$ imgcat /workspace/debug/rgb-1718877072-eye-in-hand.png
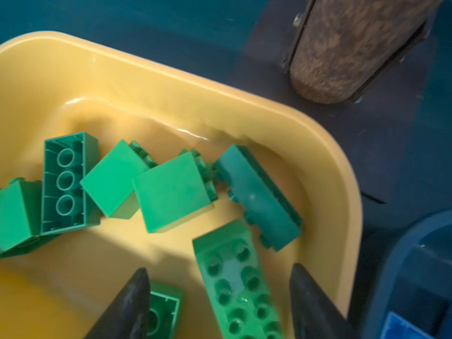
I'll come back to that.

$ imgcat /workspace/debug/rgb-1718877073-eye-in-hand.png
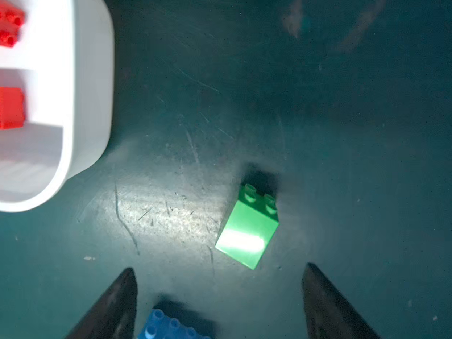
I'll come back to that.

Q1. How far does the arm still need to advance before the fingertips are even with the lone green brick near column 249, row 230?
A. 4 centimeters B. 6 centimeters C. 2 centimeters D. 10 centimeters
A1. B.

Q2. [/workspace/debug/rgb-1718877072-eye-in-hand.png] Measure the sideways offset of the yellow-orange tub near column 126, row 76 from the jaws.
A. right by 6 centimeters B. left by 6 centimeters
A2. B.

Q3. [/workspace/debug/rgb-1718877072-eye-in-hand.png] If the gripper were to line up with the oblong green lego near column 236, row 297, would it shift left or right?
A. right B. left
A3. A.

